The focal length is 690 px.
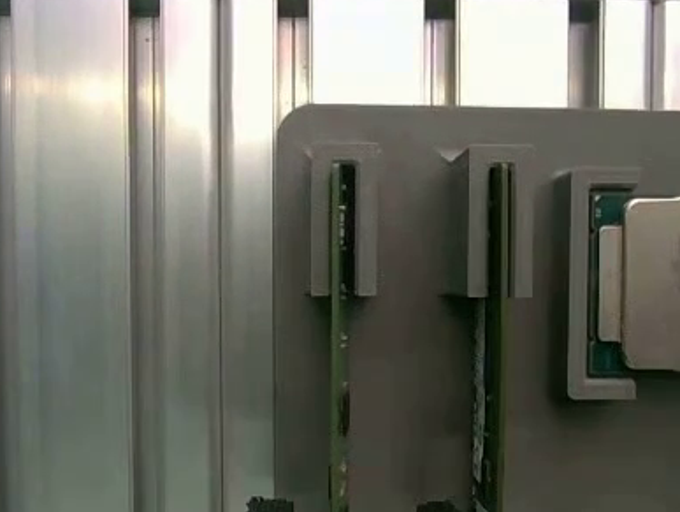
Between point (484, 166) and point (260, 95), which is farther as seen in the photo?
point (260, 95)

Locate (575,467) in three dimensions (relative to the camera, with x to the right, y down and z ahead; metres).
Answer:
(0.063, 0.057, 0.182)

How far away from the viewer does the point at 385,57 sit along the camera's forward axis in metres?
0.190

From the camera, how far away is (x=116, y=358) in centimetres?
18.3

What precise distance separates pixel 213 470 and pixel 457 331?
76mm

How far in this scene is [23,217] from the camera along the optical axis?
18.4 centimetres

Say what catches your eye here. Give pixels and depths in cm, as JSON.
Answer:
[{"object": "ram", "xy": [343, 352], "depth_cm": 17.1}, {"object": "tray", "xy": [643, 491], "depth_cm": 18.3}]

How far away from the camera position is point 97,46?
7.35 inches

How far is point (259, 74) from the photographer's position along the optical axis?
18.9 cm

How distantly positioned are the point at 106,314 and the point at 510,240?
0.348ft

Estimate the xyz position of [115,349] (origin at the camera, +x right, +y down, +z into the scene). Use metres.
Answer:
(-0.060, 0.025, 0.183)

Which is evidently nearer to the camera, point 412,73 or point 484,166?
point 484,166

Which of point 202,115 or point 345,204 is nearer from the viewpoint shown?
point 345,204

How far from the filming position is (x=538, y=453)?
0.182 m

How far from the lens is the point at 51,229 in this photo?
0.184m

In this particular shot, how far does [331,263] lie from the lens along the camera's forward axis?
16.1 cm

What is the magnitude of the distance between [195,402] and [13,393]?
4.9 centimetres

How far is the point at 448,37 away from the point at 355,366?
0.307 ft
